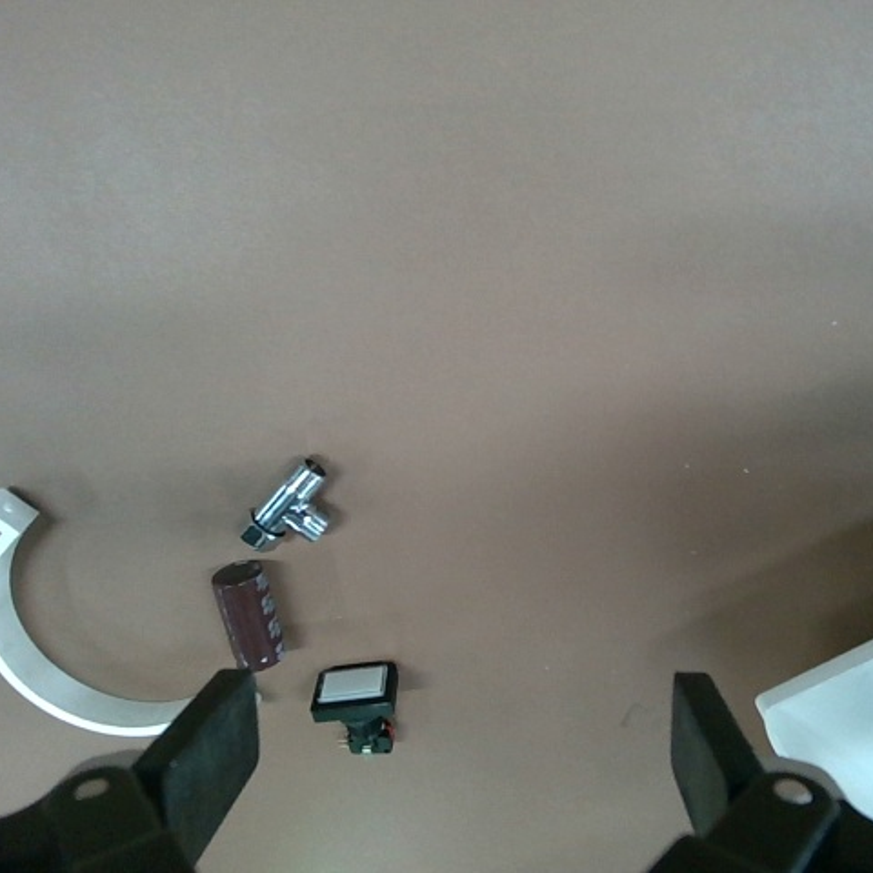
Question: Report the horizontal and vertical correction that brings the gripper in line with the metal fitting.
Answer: 11.3 centimetres left and 0.5 centimetres up in the tool frame.

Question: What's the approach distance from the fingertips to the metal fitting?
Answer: That'd be 23.4 centimetres.

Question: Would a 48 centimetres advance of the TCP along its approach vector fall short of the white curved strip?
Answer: No

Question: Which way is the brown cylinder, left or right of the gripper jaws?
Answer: Easy: left.

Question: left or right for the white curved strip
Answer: Confirmed: left.

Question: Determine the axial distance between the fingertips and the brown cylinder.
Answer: 23.7 centimetres along the approach axis.

